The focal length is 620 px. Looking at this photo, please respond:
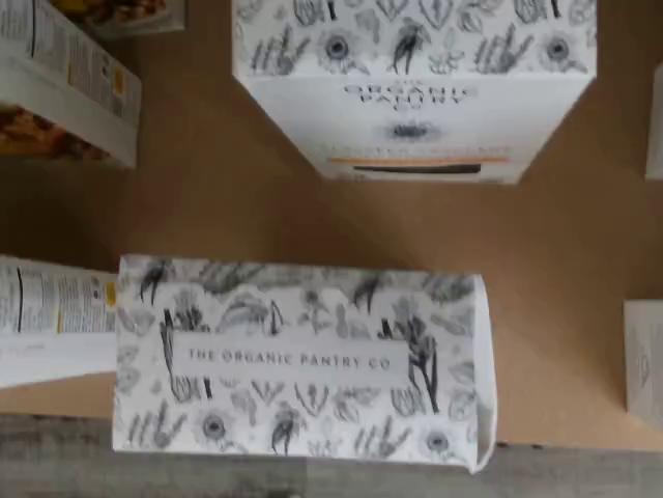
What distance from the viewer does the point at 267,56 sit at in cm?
20.9

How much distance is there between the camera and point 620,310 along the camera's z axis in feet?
1.196

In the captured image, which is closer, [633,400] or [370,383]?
[370,383]

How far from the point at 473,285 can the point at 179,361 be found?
0.097m

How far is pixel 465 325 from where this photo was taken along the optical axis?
18.5 cm

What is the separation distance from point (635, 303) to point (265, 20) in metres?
0.251

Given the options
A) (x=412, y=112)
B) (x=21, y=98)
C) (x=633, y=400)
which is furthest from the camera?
(x=633, y=400)

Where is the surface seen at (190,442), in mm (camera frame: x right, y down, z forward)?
(-49, 59, 203)

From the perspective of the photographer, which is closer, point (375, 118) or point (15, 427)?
point (375, 118)

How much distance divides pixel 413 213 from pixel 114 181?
0.641ft

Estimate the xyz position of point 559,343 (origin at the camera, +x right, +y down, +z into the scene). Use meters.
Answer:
(0.129, 0.049, 0.368)

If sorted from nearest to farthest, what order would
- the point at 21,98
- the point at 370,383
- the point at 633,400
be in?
the point at 370,383, the point at 21,98, the point at 633,400

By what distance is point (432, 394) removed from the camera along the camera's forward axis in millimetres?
188

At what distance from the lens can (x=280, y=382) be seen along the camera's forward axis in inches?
7.73

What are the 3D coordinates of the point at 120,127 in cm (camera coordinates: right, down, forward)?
(-13.4, -8.1, 38.3)

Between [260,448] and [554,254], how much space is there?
0.784 ft

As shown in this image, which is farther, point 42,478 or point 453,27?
point 42,478

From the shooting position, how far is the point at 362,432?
7.63 inches

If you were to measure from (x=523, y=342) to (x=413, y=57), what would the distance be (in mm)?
217

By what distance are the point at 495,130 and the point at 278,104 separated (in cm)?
9.4

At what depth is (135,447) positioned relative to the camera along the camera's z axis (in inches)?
8.10

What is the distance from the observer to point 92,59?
1.134 ft

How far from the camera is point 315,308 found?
194 millimetres
